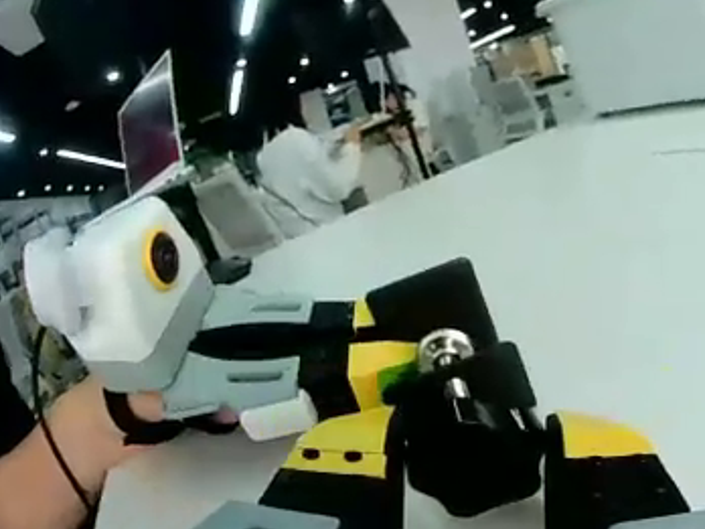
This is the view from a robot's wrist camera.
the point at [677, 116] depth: 19.9 inches.
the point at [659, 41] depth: 20.4 inches.
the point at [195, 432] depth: 9.4 inches.
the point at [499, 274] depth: 10.9 inches.
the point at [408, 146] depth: 82.7 inches.
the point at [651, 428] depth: 4.3 inches.
